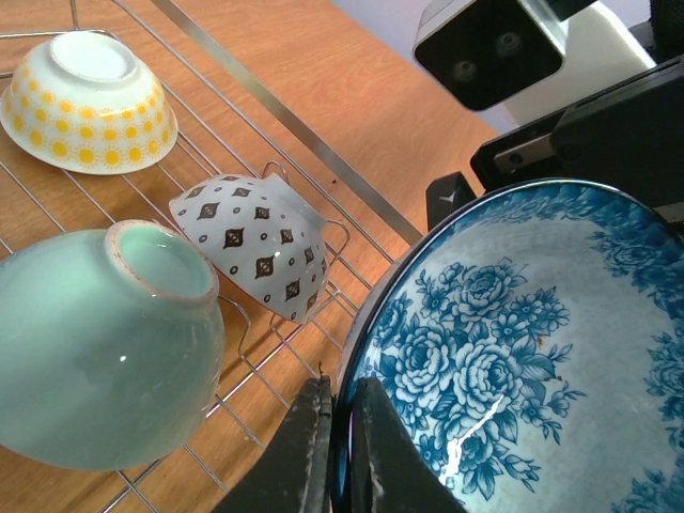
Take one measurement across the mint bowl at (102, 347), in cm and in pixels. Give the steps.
Real span ≈ 9.7 cm
Opposite edges: (112, 226), (112, 469)
Apparent span = 469 - 226 = 243 px
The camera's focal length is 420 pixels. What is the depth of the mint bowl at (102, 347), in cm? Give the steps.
Depth = focal length * real span / apparent span = 420 * 9.7 / 243 = 16.8 cm
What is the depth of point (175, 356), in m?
0.173
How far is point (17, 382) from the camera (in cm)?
14.6
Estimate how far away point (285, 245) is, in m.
0.232
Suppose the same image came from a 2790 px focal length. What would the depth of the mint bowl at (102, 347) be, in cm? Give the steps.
Depth = focal length * real span / apparent span = 2790 * 9.7 / 243 = 111.4 cm
